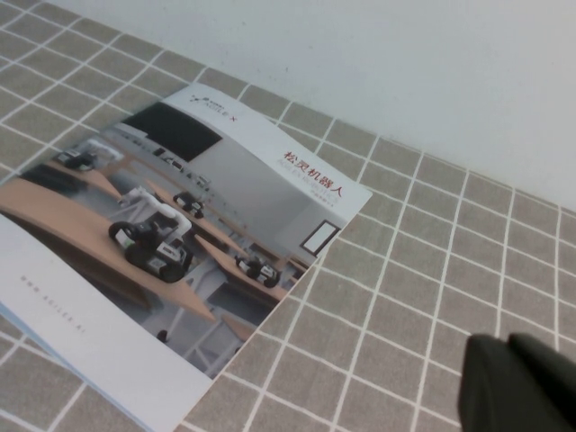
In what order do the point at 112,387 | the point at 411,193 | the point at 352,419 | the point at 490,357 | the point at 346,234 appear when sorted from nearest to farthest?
the point at 490,357, the point at 112,387, the point at 352,419, the point at 346,234, the point at 411,193

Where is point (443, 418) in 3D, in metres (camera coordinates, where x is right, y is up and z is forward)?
(0.106, -0.129, 0.371)

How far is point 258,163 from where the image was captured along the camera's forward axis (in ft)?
1.624

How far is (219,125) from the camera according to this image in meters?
0.514

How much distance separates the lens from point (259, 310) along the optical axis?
0.390 meters

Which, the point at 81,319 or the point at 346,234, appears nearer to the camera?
the point at 81,319

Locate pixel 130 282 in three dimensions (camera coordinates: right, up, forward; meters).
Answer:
(-0.106, -0.037, 0.375)

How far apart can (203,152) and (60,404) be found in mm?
243

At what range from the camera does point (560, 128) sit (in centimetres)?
51.2

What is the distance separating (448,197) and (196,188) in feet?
0.815

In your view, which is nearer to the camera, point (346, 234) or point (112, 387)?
point (112, 387)

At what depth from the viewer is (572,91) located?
485 millimetres

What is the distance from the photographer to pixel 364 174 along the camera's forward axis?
0.531 meters

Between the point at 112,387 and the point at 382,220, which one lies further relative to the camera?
the point at 382,220

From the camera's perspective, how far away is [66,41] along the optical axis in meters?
0.553

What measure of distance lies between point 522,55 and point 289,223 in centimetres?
25.1

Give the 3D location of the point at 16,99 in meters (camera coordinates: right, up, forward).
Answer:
(-0.234, 0.111, 0.478)

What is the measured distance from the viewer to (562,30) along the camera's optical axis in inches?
17.84

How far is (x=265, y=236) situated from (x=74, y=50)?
0.286m

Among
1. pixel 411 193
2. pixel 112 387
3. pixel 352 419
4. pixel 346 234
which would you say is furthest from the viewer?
pixel 411 193

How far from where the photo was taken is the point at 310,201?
48.3cm

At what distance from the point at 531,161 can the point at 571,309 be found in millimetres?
154

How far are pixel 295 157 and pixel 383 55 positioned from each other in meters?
0.128
